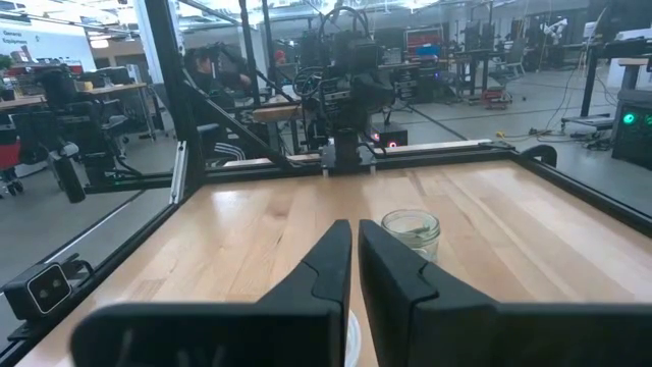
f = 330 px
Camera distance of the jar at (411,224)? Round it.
Approximately 43 centimetres.
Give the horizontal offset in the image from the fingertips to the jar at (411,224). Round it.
Right by 10 centimetres.
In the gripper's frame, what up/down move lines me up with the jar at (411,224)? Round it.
Down by 14 centimetres.
